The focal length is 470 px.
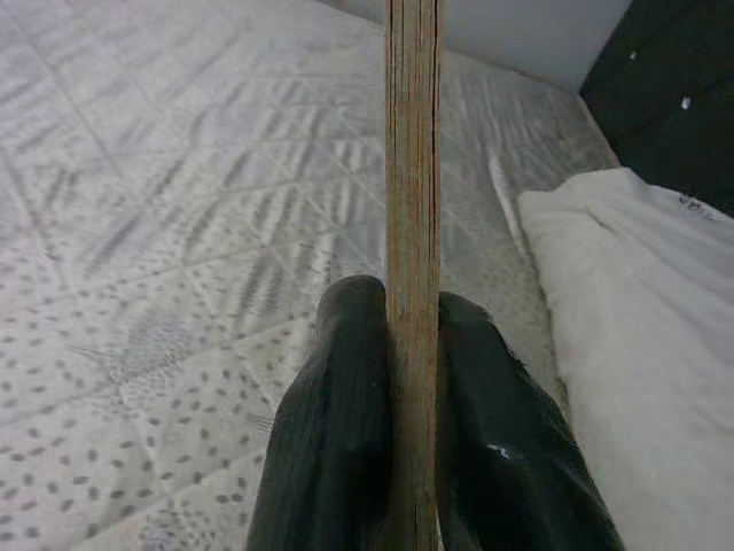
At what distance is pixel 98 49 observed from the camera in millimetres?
718

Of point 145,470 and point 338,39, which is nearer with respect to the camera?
point 145,470

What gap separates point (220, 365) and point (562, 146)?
2.902 ft

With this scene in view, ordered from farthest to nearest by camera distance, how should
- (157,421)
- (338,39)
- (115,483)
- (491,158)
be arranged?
(338,39) → (491,158) → (157,421) → (115,483)

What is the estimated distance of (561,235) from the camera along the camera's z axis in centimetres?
59.2

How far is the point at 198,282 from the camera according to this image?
46.8 centimetres

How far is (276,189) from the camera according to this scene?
1.996ft

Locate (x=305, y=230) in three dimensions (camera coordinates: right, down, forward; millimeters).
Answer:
(-81, -56, 573)

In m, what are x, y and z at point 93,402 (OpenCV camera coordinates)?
(-0.216, 0.098, 0.361)

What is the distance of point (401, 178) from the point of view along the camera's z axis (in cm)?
7.7

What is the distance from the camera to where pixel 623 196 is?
0.597 metres

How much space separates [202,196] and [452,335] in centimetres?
54.0

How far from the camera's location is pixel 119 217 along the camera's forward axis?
0.497 meters

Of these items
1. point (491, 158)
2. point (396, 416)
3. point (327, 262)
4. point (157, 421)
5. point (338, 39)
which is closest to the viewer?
point (396, 416)

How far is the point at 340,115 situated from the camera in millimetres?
807

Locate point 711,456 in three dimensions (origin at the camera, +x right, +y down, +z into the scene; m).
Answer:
(0.250, 0.132, 0.342)

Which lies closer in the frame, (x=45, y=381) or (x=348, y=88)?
(x=45, y=381)

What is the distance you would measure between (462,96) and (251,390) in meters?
0.859

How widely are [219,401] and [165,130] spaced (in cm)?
41.2

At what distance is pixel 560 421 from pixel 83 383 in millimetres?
402

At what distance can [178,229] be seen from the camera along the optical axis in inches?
20.08

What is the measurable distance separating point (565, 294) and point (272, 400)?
346 millimetres

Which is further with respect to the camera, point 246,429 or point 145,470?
point 246,429
